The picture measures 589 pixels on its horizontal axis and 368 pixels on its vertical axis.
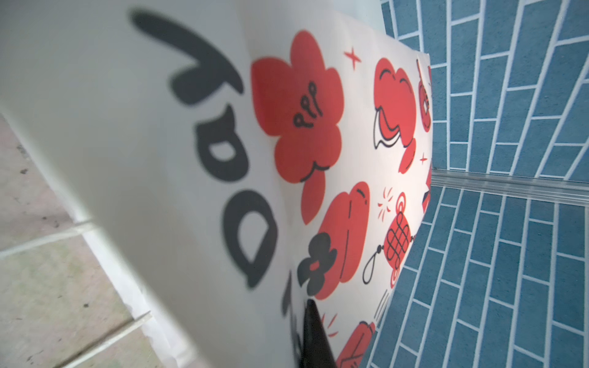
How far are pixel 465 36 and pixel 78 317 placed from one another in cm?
54.3

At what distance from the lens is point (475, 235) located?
1.632 feet

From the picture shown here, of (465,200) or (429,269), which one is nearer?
(429,269)

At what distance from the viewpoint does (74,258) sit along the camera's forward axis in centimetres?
12.3

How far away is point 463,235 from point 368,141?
547 millimetres

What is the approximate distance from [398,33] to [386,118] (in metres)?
0.349

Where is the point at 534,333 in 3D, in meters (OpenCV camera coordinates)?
(0.426, 0.238, 0.373)

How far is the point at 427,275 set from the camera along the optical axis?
1.642 ft

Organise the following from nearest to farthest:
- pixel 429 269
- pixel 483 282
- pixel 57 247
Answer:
pixel 57 247 → pixel 483 282 → pixel 429 269

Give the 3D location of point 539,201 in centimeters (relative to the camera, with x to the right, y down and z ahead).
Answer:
(54.3, 1.6, 46.9)

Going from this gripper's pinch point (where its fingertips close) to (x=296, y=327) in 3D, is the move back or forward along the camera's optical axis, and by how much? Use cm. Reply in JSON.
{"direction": "back", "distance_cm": 1.9}

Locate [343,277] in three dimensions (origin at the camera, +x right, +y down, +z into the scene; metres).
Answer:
(0.023, 0.041, 0.108)

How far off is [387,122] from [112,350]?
236 mm

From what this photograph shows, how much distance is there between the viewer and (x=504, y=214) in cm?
49.0

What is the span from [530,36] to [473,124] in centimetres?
16.3

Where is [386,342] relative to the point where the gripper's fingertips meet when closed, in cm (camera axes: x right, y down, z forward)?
(19.7, 26.5, 37.5)

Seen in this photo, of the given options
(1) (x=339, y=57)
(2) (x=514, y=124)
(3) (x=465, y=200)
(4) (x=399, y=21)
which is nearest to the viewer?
(1) (x=339, y=57)

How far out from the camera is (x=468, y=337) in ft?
1.348

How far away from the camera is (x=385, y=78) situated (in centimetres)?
12.5

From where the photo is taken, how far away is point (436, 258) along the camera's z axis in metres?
0.512

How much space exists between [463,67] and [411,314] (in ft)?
1.580

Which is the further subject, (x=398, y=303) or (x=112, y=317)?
(x=398, y=303)

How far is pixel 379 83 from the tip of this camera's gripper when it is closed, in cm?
12.3

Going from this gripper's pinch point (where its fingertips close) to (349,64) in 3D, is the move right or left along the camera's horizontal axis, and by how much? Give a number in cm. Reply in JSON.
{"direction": "right", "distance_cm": 2.5}

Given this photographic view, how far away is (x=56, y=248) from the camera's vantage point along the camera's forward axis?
0.118 m

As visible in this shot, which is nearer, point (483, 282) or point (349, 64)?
point (349, 64)

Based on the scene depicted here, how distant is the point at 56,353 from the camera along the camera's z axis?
0.407 feet
